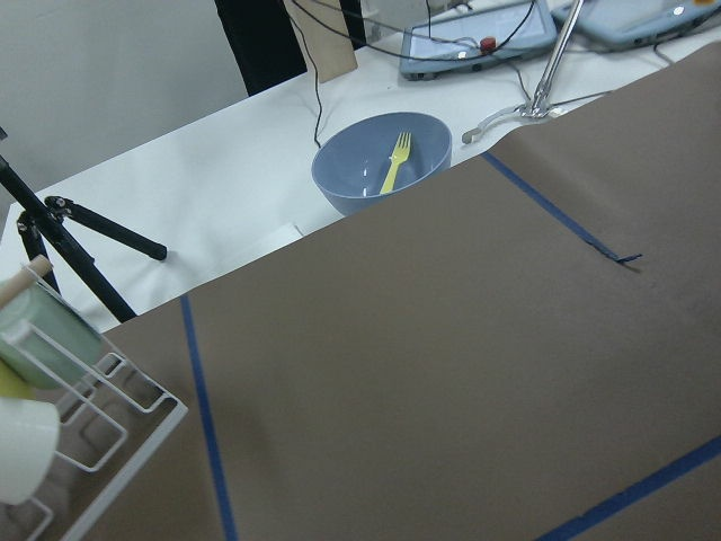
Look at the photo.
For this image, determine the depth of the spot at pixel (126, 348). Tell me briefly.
About 56.8 cm from the camera.
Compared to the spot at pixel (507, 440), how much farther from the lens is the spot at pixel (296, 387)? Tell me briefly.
Roughly 8.4 cm farther from the camera.
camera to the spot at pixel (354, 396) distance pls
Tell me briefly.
Roughly 45.2 cm.
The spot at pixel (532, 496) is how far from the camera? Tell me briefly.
Maybe 36.0 cm.
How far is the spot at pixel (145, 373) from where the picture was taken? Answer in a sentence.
I'd estimate 53.6 cm.
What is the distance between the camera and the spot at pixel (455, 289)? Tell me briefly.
50.1 cm, roughly.
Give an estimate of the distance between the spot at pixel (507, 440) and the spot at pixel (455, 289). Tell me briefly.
15.6 cm or so.
